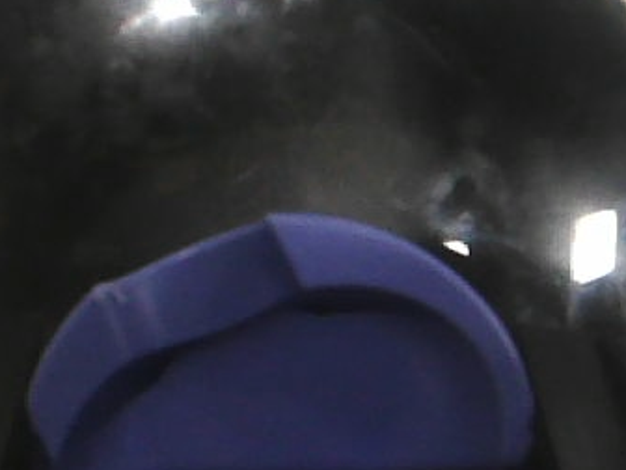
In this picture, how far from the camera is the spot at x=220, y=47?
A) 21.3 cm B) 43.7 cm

A

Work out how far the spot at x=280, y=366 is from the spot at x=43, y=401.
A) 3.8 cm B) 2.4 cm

B

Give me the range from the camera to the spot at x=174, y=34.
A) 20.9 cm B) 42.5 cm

A

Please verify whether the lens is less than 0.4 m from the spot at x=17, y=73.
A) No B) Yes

B

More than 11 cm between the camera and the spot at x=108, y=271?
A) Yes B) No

A

